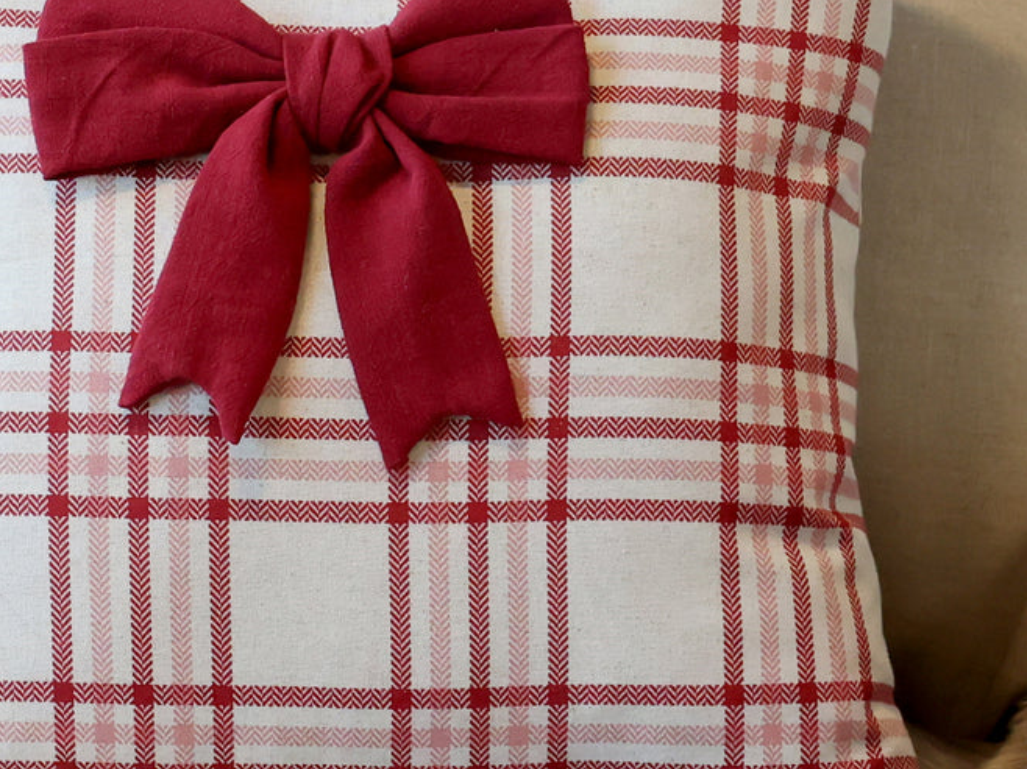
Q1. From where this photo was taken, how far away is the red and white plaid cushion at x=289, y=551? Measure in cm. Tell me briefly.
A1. About 89.6 centimetres from the camera.

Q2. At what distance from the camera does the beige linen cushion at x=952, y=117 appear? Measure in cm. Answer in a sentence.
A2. That's 106.2 centimetres.

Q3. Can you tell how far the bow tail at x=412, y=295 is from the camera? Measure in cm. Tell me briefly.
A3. 89.8 centimetres or so.

